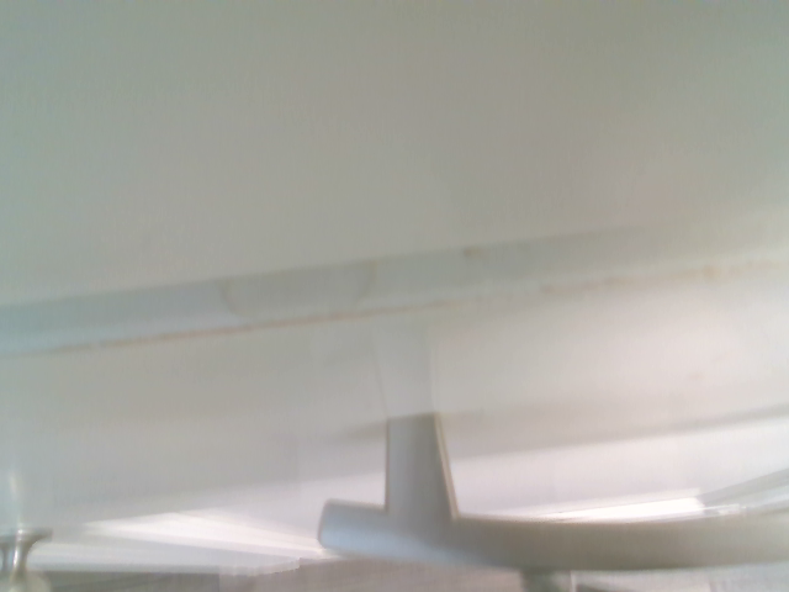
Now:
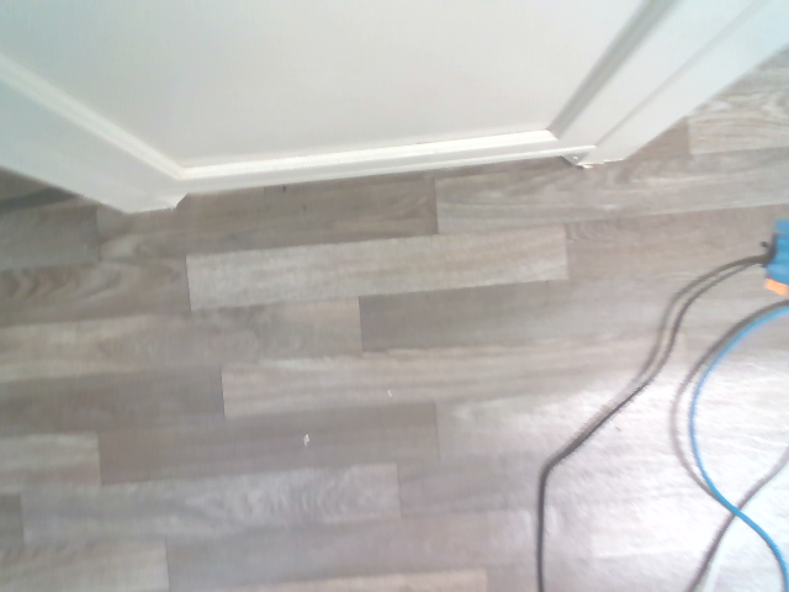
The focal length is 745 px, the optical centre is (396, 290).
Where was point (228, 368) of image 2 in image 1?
out of view
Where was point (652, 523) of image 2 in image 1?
out of view
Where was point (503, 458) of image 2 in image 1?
out of view
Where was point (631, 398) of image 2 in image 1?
out of view
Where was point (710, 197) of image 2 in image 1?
out of view
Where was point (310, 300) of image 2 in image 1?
out of view
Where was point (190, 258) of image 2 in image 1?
out of view
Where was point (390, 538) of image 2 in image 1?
out of view
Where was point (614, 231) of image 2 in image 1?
out of view
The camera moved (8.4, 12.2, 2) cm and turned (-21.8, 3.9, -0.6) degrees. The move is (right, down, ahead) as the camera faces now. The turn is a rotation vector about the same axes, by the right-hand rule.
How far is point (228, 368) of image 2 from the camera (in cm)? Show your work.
Same point in image 1: out of view, so can't triangulate
Estimated depth ≈ 87.4 cm
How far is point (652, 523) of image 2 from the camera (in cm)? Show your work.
Same point in image 1: out of view, so can't triangulate
Estimated depth ≈ 87.1 cm
